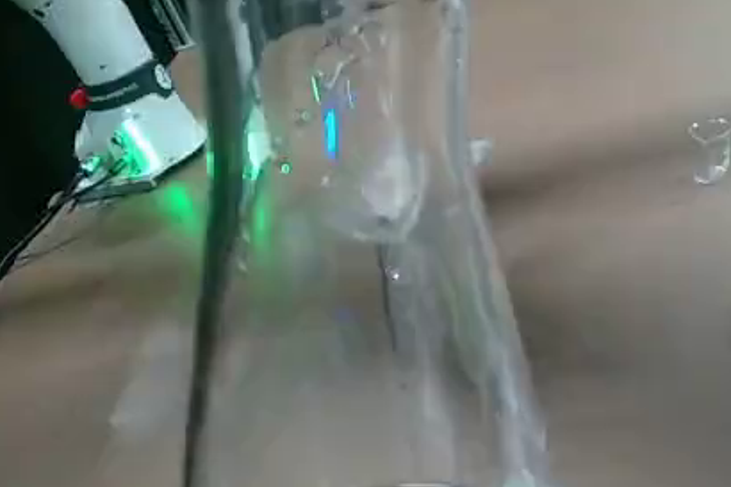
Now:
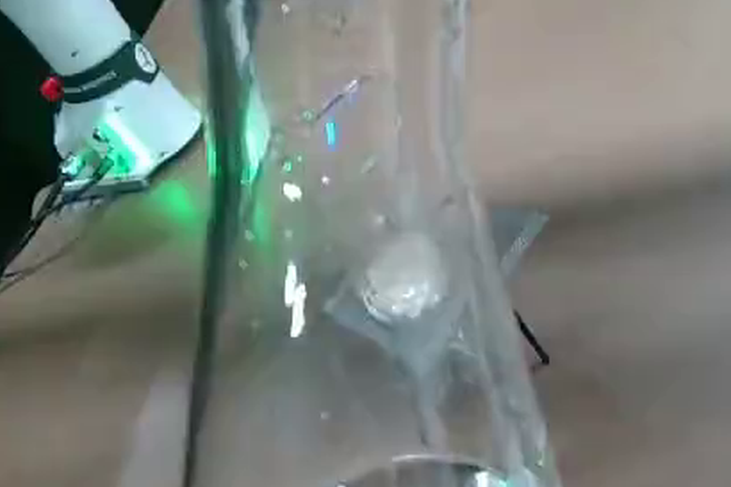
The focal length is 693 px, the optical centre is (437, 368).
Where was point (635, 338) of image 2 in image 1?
[571, 261]
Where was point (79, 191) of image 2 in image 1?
[93, 188]
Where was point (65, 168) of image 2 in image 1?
[83, 166]
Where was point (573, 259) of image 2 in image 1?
[522, 213]
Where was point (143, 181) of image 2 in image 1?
[152, 181]
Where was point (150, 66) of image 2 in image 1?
[167, 84]
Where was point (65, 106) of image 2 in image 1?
[88, 114]
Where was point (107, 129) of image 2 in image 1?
[125, 134]
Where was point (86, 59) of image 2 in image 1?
[112, 72]
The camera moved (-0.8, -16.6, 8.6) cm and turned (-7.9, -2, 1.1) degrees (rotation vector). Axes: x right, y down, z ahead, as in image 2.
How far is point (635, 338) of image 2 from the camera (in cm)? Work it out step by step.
Match in image 1: (571, 261)
Lens distortion: small
Corrected for the turn = (571, 261) rotated by (7.9, 2, -1.1) degrees = (598, 156)
Disparity in y = 156 - 338 = -182 px
Pixels from centre = 156 - 368 = -212 px
Depth = (focal length × move down - pixels from centre × move ahead) / disparity = (693 × (-16.6) - (-212) × 8.6) / (-182) = (-11503.8 - (-1823.2)) / (-182) = -9680.6 / (-182) = 53.2 cm
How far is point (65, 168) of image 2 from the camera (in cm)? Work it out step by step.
Match in image 1: (83, 166)
Lens distortion: small
Corrected for the turn = (83, 166) rotated by (7.9, 2, -1.1) degrees = (91, 69)
Disparity in y = 69 - 168 = -99 px
Pixels from centre = 69 - 368 = -299 px
Depth = (focal length × move down - pixels from centre × move ahead) / disparity = (693 × (-16.6) - (-299) × 8.6) / (-99) = (-11503.8 - (-2571.4)) / (-99) = -8932.4 / (-99) = 90.2 cm
